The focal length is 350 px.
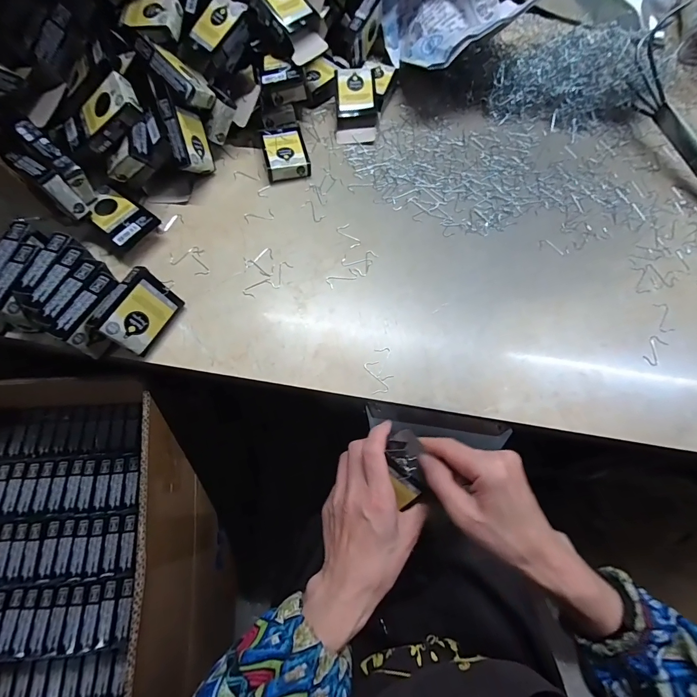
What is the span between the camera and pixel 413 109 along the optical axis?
1.681ft

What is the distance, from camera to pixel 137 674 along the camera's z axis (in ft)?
1.016

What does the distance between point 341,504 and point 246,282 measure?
0.848 ft

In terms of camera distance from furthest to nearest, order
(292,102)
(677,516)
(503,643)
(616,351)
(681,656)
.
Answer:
(677,516) > (292,102) > (503,643) > (616,351) > (681,656)

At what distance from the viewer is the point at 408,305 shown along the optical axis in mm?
397

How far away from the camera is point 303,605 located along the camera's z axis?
286 millimetres

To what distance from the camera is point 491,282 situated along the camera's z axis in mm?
406

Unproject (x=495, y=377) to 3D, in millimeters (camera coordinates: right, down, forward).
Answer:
(153, 30, 366)

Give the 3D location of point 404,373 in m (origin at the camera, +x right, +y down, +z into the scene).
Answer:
(0.059, 0.026, 0.367)

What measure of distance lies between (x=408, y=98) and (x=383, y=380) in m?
0.441

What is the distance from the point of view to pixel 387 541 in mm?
283

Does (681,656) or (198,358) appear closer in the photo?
(681,656)

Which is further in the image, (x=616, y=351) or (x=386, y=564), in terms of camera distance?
(x=616, y=351)

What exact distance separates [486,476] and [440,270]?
240mm

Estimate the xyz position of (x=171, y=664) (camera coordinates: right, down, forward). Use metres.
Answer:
(-0.193, 0.344, 0.384)

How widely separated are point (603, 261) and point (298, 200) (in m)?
0.376

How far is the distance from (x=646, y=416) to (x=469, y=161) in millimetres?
369

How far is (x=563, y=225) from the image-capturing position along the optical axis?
0.440 meters

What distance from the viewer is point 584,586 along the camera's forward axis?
0.829ft

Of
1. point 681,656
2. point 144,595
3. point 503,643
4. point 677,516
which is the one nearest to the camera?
point 681,656

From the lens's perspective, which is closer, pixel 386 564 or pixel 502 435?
pixel 386 564

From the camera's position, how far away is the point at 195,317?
38.7 centimetres

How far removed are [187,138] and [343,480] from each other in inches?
16.37
